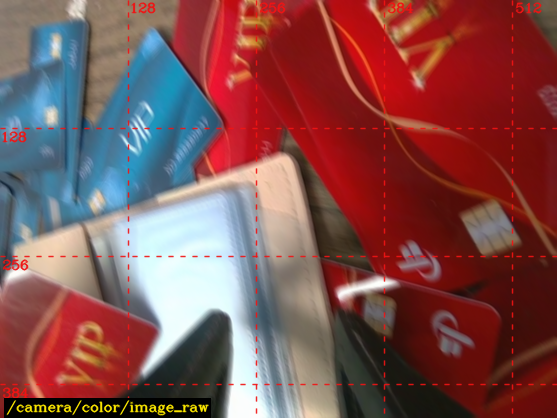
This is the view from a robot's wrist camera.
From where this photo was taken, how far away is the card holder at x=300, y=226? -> About 9.8 cm.
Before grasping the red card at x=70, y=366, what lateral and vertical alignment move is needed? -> The move is 7.0 cm left and 2.2 cm down.
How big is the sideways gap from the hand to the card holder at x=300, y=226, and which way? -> 0.5 cm right to line up with the card holder at x=300, y=226.
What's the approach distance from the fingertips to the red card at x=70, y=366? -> Still 0.6 cm.
